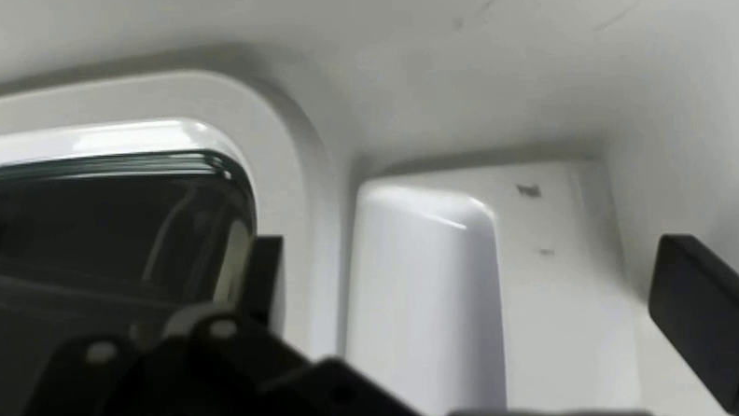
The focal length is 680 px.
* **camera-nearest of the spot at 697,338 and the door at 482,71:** the spot at 697,338
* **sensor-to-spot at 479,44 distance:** 280 mm
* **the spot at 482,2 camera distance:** 280 mm
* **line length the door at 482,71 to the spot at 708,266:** 153 mm
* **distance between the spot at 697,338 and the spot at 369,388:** 84 mm
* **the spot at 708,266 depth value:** 145 mm
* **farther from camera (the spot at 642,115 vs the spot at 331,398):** the spot at 642,115
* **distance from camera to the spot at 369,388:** 95 mm
